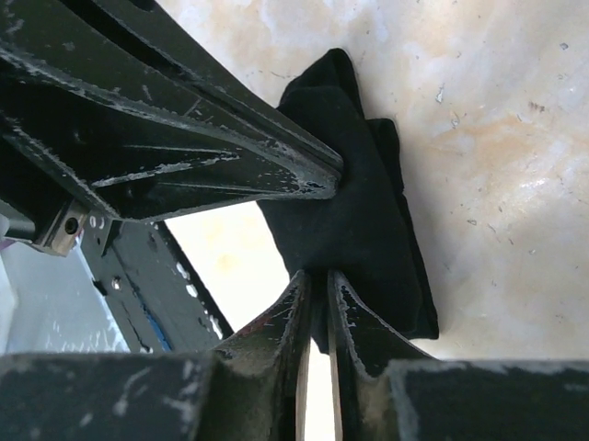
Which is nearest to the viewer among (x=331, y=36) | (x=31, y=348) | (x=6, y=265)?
(x=331, y=36)

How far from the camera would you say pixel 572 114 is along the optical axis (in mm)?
111

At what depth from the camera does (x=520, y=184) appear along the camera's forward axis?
0.405 ft

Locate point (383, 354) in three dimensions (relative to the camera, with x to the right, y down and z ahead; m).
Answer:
(0.017, 0.026, 0.075)

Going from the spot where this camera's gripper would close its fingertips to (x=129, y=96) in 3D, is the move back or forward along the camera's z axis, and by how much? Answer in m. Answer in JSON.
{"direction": "back", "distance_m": 0.045}

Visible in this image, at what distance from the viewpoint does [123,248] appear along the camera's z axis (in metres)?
0.332

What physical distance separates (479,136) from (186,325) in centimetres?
22.8

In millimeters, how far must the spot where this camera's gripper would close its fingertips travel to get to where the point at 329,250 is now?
14

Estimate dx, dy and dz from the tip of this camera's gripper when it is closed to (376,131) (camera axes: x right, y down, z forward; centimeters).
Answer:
(2.2, -5.6, 0.3)

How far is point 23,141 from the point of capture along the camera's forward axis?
11.2 centimetres

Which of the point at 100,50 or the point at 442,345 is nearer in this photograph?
the point at 100,50

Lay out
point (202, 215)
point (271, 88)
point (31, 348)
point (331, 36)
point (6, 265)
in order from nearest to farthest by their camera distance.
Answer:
point (331, 36), point (271, 88), point (202, 215), point (31, 348), point (6, 265)

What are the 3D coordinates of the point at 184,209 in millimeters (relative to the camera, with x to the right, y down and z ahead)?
(-40, -4, 149)

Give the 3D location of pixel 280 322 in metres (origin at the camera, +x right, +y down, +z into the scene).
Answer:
(-0.003, 0.025, 0.097)

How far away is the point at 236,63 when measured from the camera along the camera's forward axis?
21.8cm

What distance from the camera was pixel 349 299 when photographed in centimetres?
11.0

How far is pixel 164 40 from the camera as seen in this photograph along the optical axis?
11.3 cm

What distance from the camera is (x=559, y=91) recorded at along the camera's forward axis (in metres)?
0.113

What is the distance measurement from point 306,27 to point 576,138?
0.400 ft

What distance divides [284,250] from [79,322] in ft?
1.149

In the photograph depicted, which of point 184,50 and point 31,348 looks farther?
point 31,348

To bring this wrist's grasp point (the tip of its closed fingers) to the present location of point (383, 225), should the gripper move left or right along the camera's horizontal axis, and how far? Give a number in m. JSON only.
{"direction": "right", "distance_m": 0.021}

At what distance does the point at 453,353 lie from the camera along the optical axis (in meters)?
0.146

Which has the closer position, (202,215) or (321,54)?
(321,54)

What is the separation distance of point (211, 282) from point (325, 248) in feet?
0.449

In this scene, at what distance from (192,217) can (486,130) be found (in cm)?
19.1

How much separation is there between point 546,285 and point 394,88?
9.0 centimetres
